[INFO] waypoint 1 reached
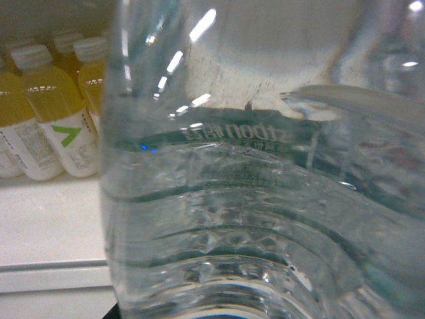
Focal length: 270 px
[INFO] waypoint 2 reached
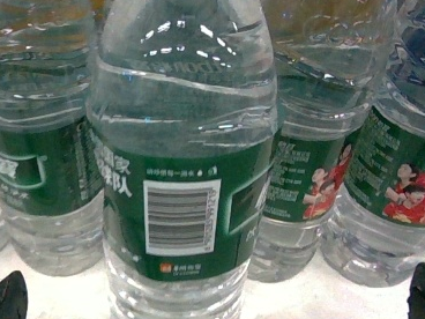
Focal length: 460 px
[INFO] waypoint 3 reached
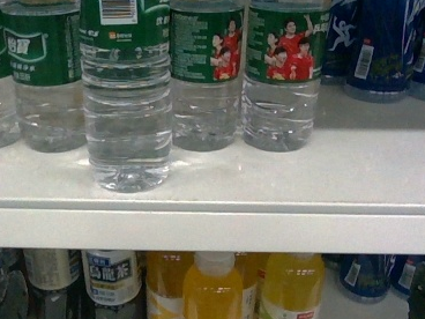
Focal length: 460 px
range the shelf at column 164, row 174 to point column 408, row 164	206 mm
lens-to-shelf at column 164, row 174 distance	350 mm
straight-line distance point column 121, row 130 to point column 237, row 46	123 mm
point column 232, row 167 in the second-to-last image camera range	129 mm
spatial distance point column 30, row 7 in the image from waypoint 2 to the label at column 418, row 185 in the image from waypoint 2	195 mm
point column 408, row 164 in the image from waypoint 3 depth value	400 mm
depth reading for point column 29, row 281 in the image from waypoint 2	272 mm
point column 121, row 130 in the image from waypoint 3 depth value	316 mm
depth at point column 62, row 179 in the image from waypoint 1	404 mm
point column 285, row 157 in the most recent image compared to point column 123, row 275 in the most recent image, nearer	Point column 285, row 157 in the most recent image
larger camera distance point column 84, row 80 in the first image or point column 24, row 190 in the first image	Point column 24, row 190 in the first image
